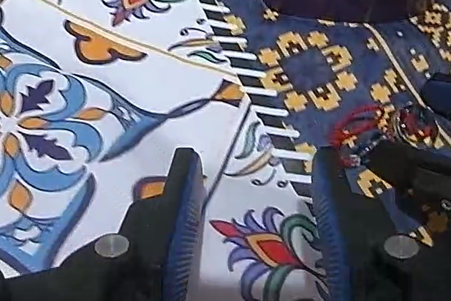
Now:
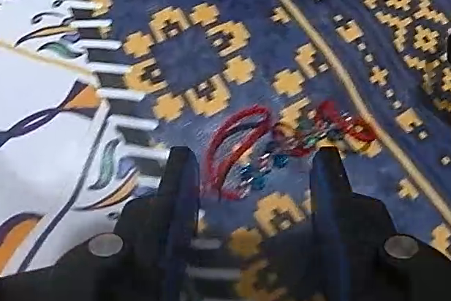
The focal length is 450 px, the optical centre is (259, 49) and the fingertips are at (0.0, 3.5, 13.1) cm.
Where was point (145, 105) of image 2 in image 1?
[278, 99]
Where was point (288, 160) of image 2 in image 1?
[381, 146]
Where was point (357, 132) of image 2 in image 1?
[427, 131]
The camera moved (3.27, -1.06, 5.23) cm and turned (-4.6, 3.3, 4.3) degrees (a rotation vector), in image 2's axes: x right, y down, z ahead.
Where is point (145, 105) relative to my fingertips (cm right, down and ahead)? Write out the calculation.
Same point in image 1: (278, 99)
Lens distortion: small
With the camera's turn undone = (278, 99) rotated by (4.6, -3.3, -4.3) degrees = (254, 62)
Disparity in x = 254 - 145 = 109 px
Pixels from centre = 254 - 259 = -5 px
Depth = (focal length * move right - pixels from centre * move ahead) / disparity = (450 * 3.27 - (-5) * 5.23) / 109 = (1471.5 - (-26.15)) / 109 = 1497.65 / 109 = 13.7 cm
Right of the camera = (x - centre x) * depth / focal length = (145 - 259) * 13.7 / 450 = -3.5 cm
Down from the camera = (y - centre y) * depth / focal length = (105 - 49) * 13.7 / 450 = 1.7 cm
Offset = (right, down, depth) - fingertips = (-3.5, 1.7, 13.7) - (0.0, 3.5, 13.1) = (-3.5, -1.8, 0.6) cm
Between the fingers? maybe
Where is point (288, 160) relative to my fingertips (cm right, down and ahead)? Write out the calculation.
Same point in image 1: (381, 146)
Lens distortion: too large to triangulate
Estimated depth: about 12.7 cm
Right of the camera = (x - centre x) * depth / focal length = (288 - 259) * 12.7 / 450 = 0.8 cm
Down from the camera = (y - centre y) * depth / focal length = (160 - 49) * 12.7 / 450 = 3.1 cm
Offset = (right, down, depth) - fingertips = (0.8, 3.1, 12.7) - (0.0, 3.5, 13.1) = (0.8, -0.4, -0.4) cm
Between the fingers? yes
